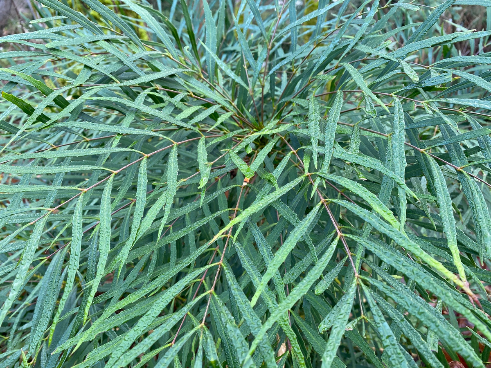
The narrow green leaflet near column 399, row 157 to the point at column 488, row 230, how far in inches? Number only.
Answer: 3.0
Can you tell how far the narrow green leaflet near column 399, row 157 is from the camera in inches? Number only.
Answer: 10.2
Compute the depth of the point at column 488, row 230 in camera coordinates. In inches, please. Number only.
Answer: 9.9
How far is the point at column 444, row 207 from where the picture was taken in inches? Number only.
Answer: 10.1
